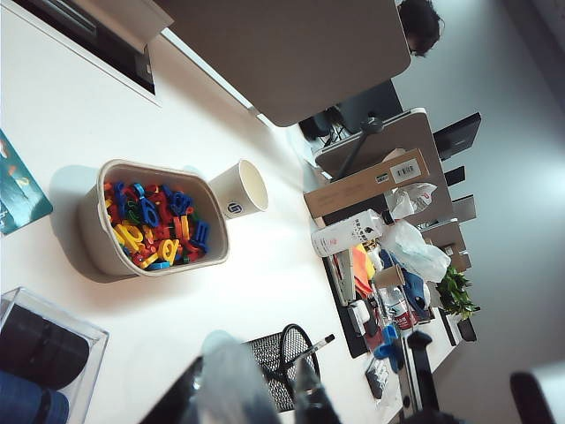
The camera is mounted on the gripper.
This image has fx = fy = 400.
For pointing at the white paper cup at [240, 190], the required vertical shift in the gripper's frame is down.
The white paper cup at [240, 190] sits 0.41 metres from the gripper's fingertips.
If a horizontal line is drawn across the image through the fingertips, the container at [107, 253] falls above it.
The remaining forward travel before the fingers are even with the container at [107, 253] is 0.21 metres.
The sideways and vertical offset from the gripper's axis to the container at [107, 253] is 0.15 metres left and 0.11 metres down.
